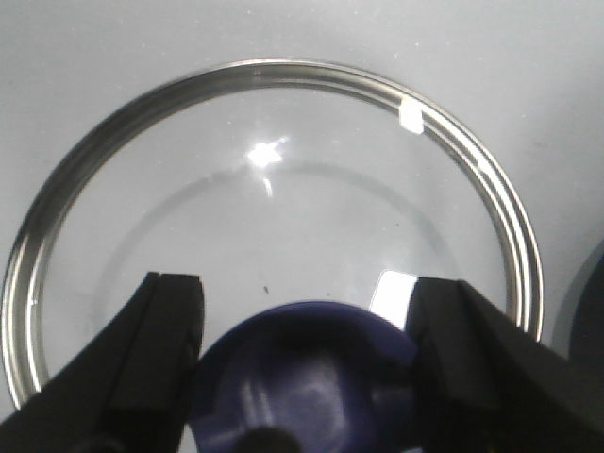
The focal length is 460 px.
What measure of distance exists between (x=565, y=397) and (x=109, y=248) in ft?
0.57

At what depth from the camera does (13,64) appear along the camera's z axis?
18.3 cm

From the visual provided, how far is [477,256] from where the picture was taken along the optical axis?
0.676ft

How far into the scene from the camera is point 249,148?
0.19 m

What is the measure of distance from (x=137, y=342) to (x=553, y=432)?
0.07m

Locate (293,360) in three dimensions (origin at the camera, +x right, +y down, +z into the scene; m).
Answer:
(-0.002, 0.033, 0.099)

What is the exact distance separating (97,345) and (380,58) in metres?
0.15

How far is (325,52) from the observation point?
7.47 inches

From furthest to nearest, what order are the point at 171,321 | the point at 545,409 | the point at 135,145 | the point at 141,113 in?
the point at 135,145
the point at 141,113
the point at 171,321
the point at 545,409

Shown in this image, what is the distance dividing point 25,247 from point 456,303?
0.14m

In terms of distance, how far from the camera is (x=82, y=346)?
0.652 feet

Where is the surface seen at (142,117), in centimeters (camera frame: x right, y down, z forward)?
(-5.7, -3.1, 16.5)

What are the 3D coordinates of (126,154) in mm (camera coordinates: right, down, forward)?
(-72, -21, 190)

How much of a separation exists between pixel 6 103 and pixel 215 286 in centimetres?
11.1

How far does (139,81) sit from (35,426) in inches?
5.84

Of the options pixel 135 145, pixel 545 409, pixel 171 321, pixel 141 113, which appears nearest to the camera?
pixel 545 409

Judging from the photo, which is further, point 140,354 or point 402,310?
point 402,310

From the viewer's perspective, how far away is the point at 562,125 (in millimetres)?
200

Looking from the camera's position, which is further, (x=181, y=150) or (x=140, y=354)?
(x=181, y=150)

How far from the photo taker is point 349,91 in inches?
6.61

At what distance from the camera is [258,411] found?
0.322 feet

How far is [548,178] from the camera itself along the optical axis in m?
0.20

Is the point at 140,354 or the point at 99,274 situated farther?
the point at 99,274
